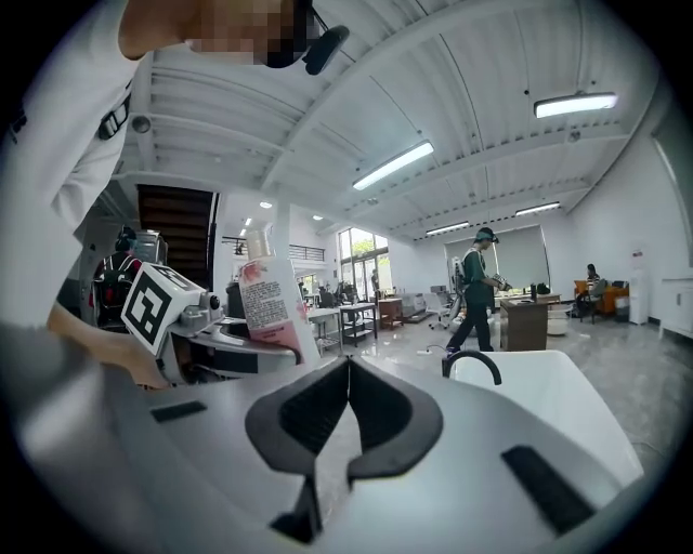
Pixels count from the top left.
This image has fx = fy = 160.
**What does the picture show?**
A fisheye view from a gripper with black jaws shows a large white room where several people are among desks and equipment.

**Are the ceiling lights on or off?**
On

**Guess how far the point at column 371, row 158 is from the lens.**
Close to 2.11 m.

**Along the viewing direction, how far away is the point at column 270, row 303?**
Depth: 0.16 m.

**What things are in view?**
Gripper jaws, people, pink-and-white container, black-and-white marker, desks, windows, ceiling lights, white bin-like object

